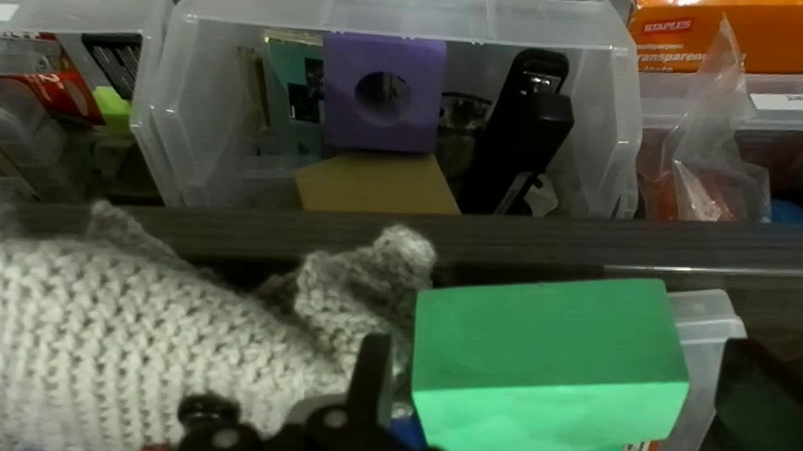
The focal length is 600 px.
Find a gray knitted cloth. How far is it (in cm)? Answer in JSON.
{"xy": [113, 342], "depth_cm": 16.6}
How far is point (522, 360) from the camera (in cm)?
16.2
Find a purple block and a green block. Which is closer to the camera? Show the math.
Purple block: at (389, 134), depth ≈ 40.5 cm
Green block: at (548, 342), depth ≈ 16.5 cm
Depths: 16.5 < 40.5
Answer: green block
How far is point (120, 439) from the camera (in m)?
0.189
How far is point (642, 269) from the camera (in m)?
0.217
